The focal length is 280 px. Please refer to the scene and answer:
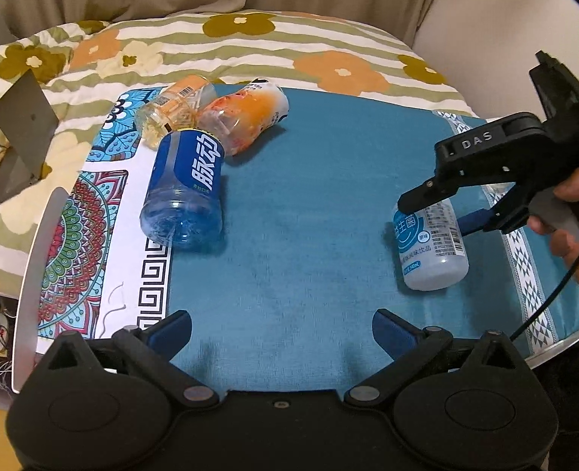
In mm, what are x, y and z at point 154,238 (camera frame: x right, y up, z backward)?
(-106, -2, -205)

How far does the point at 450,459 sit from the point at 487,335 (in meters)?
0.064

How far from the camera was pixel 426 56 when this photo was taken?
3.461 ft

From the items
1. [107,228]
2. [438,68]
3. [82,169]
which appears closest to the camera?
[107,228]

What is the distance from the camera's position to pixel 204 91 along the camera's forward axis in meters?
0.252

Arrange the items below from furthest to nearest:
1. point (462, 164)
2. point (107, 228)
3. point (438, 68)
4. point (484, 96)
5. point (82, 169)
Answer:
point (438, 68), point (484, 96), point (82, 169), point (107, 228), point (462, 164)

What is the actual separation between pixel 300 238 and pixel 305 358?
102 millimetres

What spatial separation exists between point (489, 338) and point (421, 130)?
360mm

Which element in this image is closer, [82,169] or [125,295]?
[125,295]

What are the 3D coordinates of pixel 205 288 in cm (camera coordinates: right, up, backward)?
(-6.7, -4.2, -21.5)

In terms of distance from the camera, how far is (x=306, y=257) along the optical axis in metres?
0.240

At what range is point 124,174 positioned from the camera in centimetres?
25.3

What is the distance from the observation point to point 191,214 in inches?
7.46

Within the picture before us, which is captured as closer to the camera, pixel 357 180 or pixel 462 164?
pixel 462 164

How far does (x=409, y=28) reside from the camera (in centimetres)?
103.9

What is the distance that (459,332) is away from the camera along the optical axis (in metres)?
0.224

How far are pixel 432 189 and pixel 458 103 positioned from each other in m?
0.780

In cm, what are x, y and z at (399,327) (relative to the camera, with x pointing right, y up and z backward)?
(4.7, -3.9, -10.9)

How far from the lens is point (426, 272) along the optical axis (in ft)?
0.655

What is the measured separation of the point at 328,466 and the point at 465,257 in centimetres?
21.1

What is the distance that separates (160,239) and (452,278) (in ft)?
0.791

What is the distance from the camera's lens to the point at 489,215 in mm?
209

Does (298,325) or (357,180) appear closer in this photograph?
(298,325)
